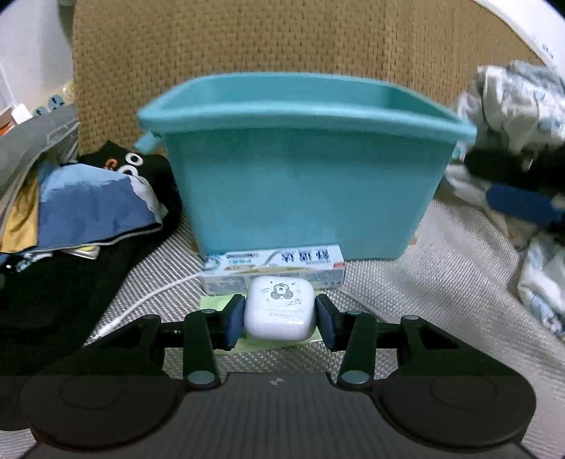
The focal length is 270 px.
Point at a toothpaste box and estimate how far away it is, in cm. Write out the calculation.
Location: (274, 269)
Endpoints: (200, 275), (344, 265)
Size in pixels = √((344 − 200)² + (275 − 265)²) = 144 px
Actual size ≈ 12.1 cm
Depth = focal length × actual size / size in pixels = 270 × 12.1 / 144 = 22.7 cm
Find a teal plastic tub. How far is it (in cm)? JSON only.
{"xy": [304, 184], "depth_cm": 18.9}
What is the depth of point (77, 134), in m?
0.330
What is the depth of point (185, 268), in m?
0.251
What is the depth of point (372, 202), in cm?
20.5
